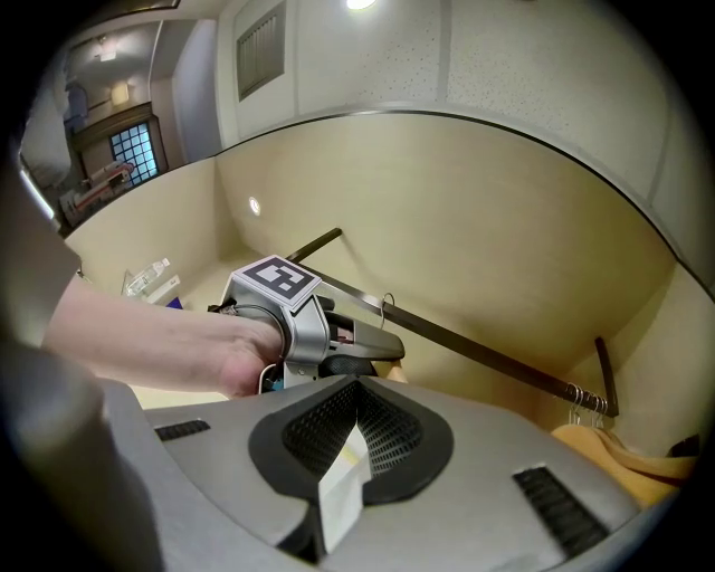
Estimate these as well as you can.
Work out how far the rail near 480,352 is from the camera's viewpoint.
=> 21.1 centimeters
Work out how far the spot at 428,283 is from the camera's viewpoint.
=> 42.1 centimeters
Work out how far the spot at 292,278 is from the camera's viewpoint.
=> 15.3 centimeters
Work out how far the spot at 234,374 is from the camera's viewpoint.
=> 10.2 centimeters
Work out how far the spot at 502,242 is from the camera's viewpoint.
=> 26.4 centimeters
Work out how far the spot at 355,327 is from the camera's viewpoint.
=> 16.7 centimeters
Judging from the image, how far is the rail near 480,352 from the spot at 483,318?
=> 22.4 centimeters
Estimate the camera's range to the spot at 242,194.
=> 65.9 centimeters
